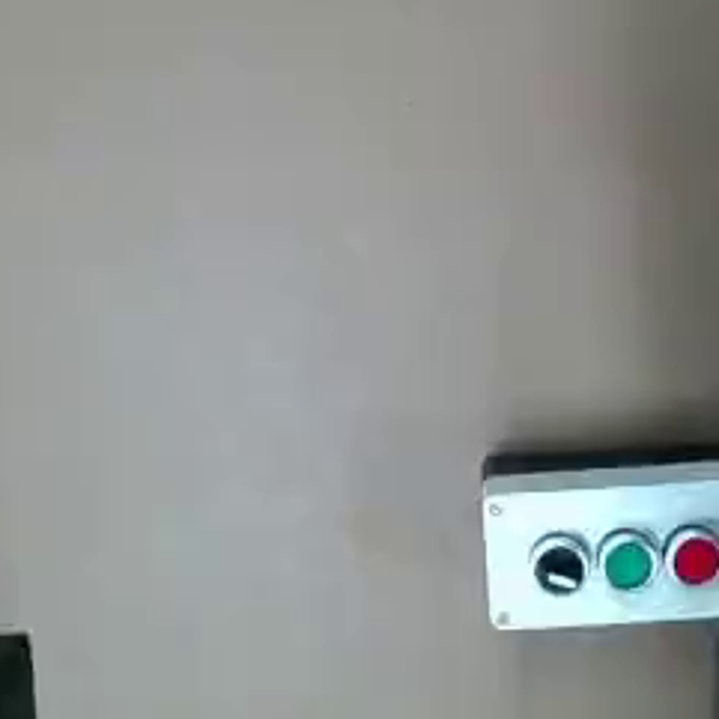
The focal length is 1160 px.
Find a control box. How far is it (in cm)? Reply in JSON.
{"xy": [666, 541], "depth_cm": 57.0}
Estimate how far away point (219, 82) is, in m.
0.61
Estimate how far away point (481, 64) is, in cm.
60.9
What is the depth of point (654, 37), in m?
0.60
